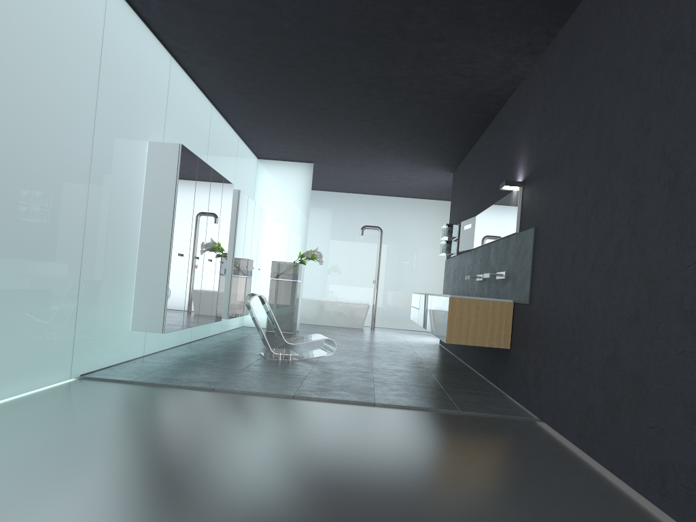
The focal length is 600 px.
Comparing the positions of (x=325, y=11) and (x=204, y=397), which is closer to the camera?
(x=204, y=397)

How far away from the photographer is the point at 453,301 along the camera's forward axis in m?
6.90

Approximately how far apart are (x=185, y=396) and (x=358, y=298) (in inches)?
472

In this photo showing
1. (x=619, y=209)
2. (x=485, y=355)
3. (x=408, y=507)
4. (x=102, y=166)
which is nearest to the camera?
(x=408, y=507)

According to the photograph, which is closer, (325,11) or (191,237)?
(325,11)

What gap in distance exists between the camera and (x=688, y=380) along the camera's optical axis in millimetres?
3110

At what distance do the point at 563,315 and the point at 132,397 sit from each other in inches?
148

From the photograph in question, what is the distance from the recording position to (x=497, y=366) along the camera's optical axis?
749cm

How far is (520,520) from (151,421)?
265 centimetres

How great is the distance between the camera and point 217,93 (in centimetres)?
899

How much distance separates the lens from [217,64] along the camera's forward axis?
25.5ft

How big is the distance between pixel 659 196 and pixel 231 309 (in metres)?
7.85

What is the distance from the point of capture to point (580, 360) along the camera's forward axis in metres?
4.68

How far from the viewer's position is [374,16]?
6019 mm

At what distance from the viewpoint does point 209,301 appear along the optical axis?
886 cm

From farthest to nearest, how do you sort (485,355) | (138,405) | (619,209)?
(485,355) → (138,405) → (619,209)

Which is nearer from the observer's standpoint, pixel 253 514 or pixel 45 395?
pixel 253 514

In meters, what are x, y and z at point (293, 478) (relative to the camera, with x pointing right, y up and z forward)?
(-0.30, -1.14, 3.36)

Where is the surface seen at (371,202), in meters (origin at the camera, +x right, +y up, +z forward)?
(0.67, 2.06, 17.27)

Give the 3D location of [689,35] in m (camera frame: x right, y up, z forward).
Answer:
(1.93, 1.35, 3.41)

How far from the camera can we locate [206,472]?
11.0 ft

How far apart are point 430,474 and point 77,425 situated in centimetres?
238

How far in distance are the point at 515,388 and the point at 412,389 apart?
1110 mm
